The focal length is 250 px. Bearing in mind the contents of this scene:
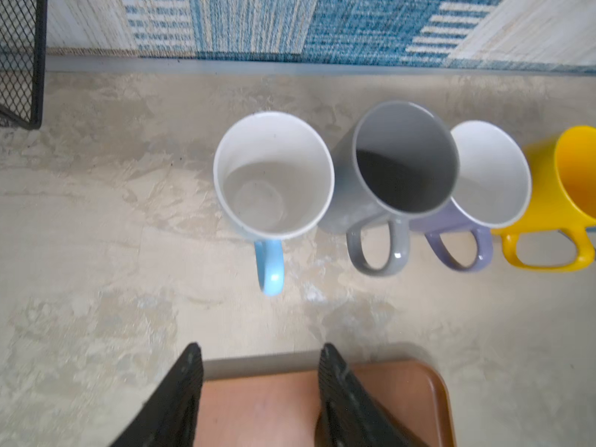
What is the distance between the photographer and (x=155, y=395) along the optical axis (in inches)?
2.38

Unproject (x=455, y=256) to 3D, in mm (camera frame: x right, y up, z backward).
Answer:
(179, -35, -320)

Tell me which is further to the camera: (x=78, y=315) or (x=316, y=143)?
(x=78, y=315)

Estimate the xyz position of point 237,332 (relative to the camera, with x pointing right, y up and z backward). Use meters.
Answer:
(-0.060, -0.100, -0.242)

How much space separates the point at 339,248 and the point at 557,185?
0.180 m

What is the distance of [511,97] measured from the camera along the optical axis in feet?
1.254

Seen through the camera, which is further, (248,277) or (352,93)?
(352,93)

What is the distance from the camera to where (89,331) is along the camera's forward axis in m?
0.207

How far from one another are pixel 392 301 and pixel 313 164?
179mm

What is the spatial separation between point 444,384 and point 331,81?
33.3 cm

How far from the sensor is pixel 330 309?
271 millimetres

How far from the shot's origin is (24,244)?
201mm

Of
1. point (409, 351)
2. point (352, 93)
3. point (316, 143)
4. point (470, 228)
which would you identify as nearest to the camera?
point (316, 143)

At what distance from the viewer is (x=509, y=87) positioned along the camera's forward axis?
1.258 feet

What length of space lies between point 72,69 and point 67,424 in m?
0.325

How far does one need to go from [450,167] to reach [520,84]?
31.2 cm

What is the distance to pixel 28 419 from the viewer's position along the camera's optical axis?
186mm

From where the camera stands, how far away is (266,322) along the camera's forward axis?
251mm

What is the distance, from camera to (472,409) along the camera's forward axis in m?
0.296

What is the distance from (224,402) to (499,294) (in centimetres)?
32.3

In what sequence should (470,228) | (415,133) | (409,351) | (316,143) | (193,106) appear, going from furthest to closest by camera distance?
(409,351), (193,106), (470,228), (415,133), (316,143)

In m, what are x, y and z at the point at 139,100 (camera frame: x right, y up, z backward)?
(-0.173, 0.126, -0.248)
